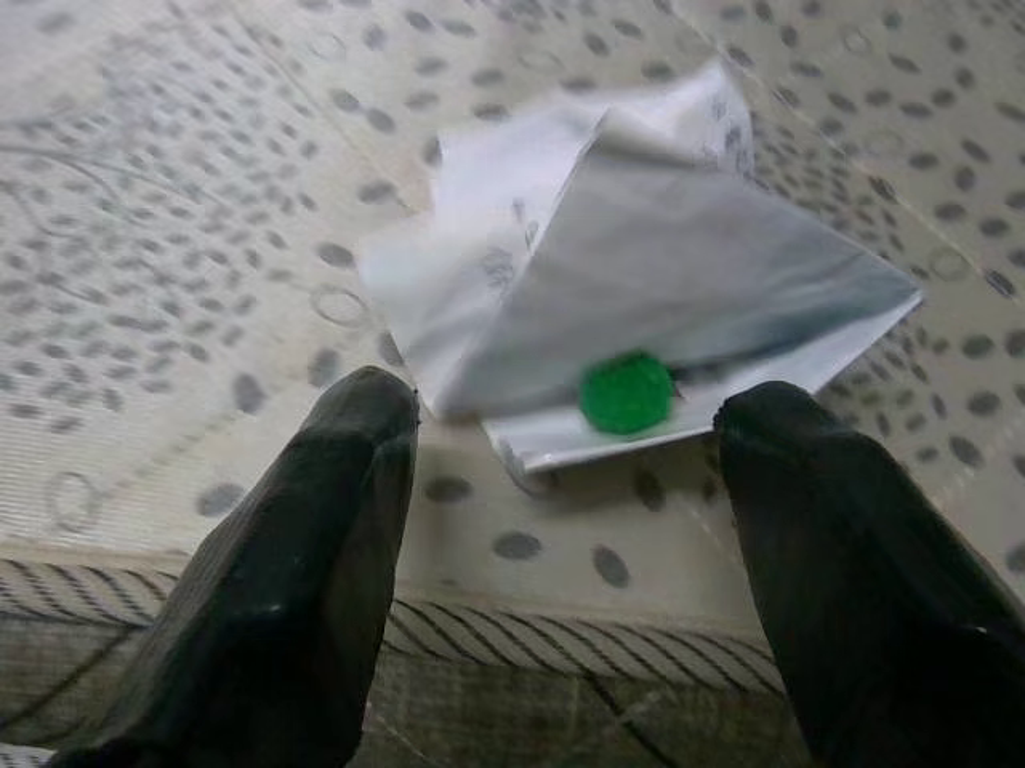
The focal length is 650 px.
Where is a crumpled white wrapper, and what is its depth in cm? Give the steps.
Pixel: (639, 303)
Edges: (398, 347), (792, 203)
Size in the image = sqrt((792 - 398)^2 + (347 - 203)^2) = 419 px
Physical size: about 8.0 cm
Distance from the camera = focal length * physical size / size in the image = 650 * 8.0 / 419 = 12.4 cm
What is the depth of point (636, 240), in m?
0.11
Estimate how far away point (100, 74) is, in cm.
15.8
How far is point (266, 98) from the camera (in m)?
0.16
